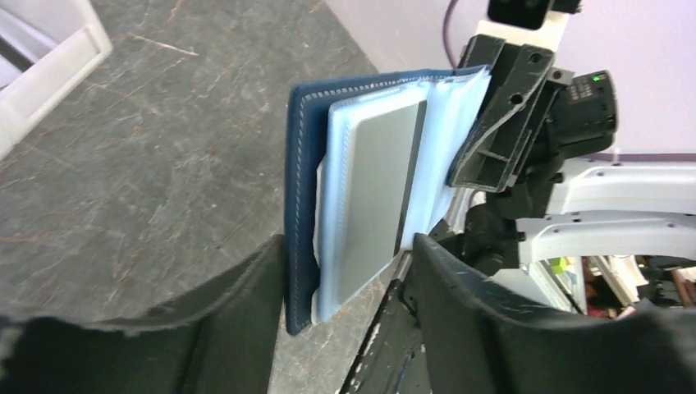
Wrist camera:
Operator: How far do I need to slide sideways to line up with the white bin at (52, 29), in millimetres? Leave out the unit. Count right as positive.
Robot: -245
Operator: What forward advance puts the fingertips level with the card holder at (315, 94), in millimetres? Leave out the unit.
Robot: 11
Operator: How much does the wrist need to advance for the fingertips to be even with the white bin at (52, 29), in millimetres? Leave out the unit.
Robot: 212
